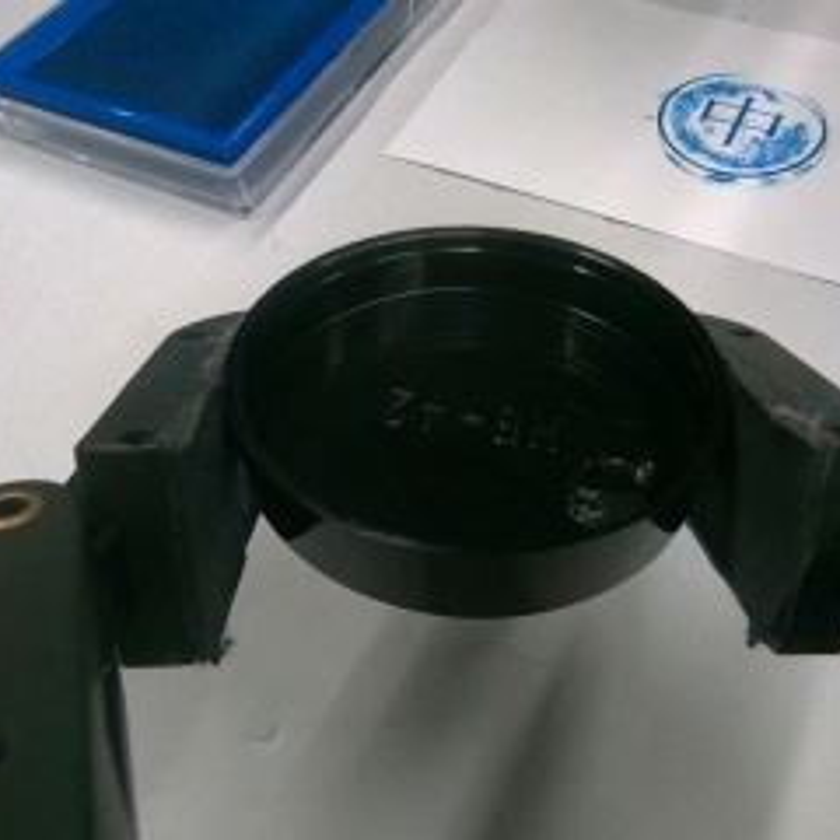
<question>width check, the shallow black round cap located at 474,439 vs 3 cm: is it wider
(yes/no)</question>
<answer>Yes.</answer>
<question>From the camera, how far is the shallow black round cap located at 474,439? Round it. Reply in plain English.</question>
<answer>Somewhere near 8 cm.</answer>
